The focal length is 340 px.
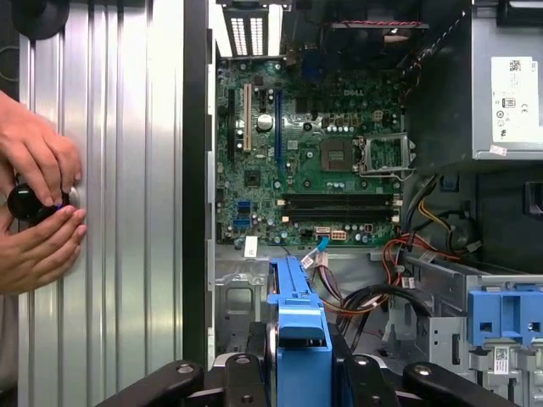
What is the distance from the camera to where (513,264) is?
383 millimetres

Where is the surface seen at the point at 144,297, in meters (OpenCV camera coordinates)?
(-0.174, 0.122, 0.457)

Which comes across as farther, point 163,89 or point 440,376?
point 163,89

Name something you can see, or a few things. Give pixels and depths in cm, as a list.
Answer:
- black knob (30,204): 40.4 cm

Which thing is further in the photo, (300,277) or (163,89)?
(163,89)

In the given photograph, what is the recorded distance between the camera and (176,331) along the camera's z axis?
458 mm

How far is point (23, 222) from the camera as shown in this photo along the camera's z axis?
0.42 meters

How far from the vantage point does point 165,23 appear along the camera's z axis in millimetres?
454

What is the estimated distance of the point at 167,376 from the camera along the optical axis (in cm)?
9.8

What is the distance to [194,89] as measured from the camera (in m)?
0.28

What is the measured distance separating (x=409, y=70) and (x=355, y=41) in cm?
14.0

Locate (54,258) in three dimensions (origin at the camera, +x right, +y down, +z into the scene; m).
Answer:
(-0.278, 0.065, 0.426)

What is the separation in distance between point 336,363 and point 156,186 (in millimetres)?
394

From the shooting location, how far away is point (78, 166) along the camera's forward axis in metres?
0.44

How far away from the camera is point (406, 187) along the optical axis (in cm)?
45.7

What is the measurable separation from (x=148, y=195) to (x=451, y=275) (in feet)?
1.23

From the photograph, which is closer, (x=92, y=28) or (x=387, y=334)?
(x=387, y=334)

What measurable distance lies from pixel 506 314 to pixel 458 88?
0.21m
